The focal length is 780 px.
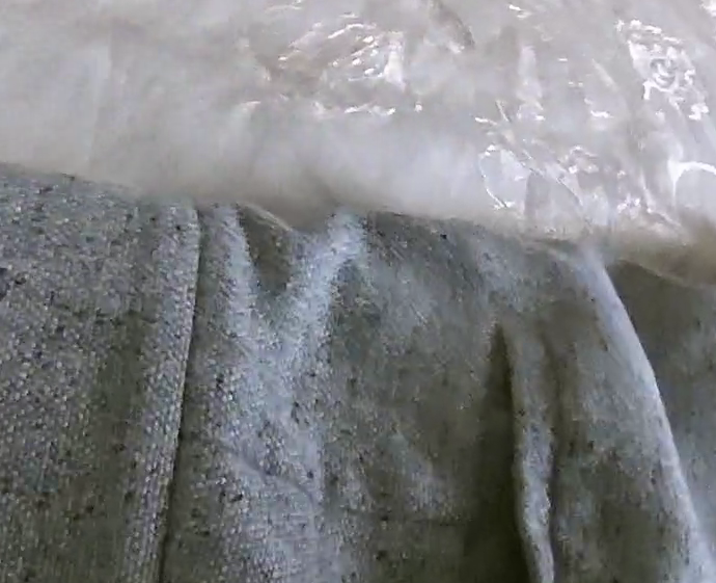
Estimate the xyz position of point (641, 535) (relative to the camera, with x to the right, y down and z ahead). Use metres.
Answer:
(0.058, 0.046, 0.142)

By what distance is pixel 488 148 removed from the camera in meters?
0.221

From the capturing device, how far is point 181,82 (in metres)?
0.186

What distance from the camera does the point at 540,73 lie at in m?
0.250

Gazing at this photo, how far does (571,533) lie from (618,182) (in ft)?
0.456

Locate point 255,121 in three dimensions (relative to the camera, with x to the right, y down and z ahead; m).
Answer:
(-0.024, -0.043, 0.190)

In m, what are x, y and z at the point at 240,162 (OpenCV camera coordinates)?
(-0.027, -0.031, 0.181)

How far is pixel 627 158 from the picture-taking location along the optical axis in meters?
0.250

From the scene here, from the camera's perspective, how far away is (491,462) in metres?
0.142

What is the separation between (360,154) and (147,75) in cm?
5.7

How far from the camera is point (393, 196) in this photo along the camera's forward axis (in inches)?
7.68

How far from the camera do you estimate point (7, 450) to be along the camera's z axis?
0.102m

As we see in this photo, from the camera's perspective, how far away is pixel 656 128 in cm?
26.9

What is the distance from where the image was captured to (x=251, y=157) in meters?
0.183
